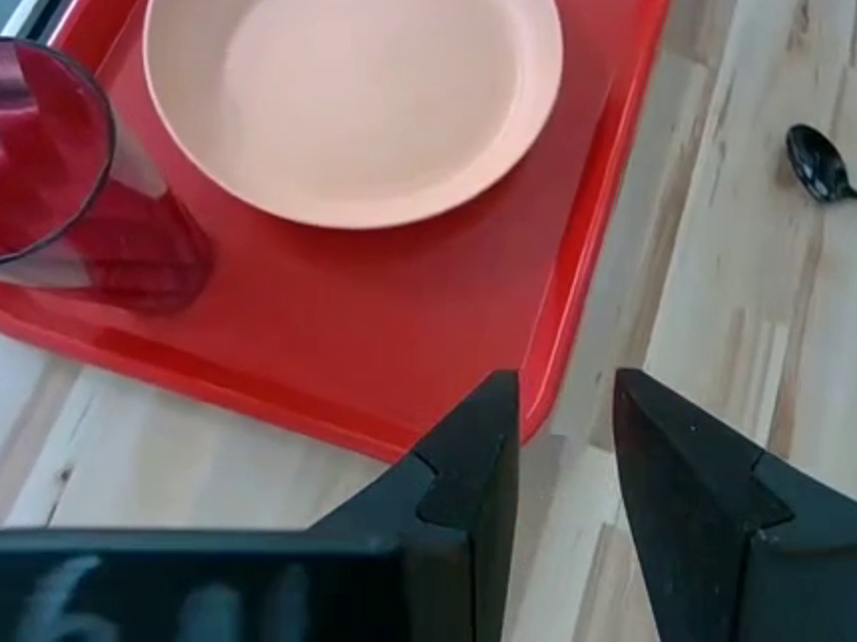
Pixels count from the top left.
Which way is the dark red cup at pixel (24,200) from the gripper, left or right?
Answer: To center on the dark red cup at pixel (24,200), the arm must translate left.
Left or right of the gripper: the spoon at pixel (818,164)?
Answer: The spoon at pixel (818,164) lies to the gripper's right.
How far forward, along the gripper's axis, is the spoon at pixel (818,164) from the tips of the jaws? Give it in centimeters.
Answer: The forward distance from the fingertips along the gripper's axis to the spoon at pixel (818,164) is 34.3 cm.
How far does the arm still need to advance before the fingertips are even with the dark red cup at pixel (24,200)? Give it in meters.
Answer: Projected onto the approach axis, the distance from the fingertips to the dark red cup at pixel (24,200) comes to 0.187 m.
